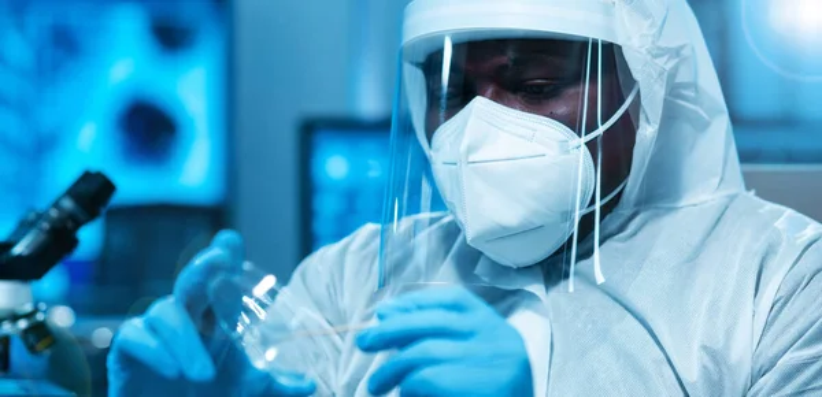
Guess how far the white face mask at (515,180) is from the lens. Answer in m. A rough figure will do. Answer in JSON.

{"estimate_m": 1.02}

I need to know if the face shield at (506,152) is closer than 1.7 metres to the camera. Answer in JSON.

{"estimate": true}

